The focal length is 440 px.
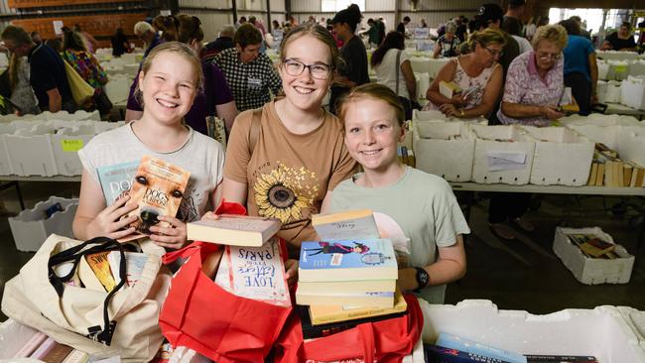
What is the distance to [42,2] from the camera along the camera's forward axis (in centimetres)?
1548

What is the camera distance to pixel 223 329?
99 cm

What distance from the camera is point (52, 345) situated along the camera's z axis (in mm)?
1125

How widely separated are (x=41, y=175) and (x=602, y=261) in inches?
168

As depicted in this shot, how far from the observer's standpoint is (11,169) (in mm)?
3426

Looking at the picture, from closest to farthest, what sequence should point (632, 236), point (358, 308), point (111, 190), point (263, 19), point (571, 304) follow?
1. point (358, 308)
2. point (111, 190)
3. point (571, 304)
4. point (632, 236)
5. point (263, 19)

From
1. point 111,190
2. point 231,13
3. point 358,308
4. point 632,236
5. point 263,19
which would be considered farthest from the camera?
point 263,19

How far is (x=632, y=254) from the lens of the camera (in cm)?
354

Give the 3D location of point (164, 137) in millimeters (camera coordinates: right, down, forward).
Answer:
(-554, -155, 1526)

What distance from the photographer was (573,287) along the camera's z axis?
3.16 meters

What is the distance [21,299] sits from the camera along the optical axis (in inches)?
43.9

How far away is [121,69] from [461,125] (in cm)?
589

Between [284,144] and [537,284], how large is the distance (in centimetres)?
257

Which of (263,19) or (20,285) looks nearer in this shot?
(20,285)

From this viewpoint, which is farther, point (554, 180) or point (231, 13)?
point (231, 13)

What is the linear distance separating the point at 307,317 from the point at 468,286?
2472mm

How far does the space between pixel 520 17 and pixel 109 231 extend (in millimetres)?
4492

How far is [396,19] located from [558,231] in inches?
977

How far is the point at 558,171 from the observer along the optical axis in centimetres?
297

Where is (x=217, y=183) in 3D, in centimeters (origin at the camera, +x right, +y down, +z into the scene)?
(-39, 1, 162)

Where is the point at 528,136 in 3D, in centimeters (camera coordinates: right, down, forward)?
(143, -31, 303)

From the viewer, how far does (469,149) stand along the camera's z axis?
9.70 feet

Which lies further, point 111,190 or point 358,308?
point 111,190
